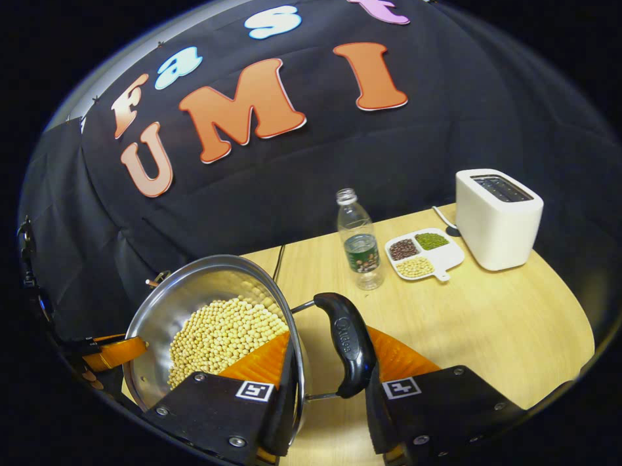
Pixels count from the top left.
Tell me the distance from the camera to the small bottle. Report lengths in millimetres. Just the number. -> 328
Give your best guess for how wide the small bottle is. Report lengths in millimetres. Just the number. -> 54
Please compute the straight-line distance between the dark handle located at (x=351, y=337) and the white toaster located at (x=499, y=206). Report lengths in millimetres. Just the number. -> 329
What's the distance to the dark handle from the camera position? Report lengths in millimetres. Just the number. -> 102
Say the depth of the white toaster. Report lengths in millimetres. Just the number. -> 248
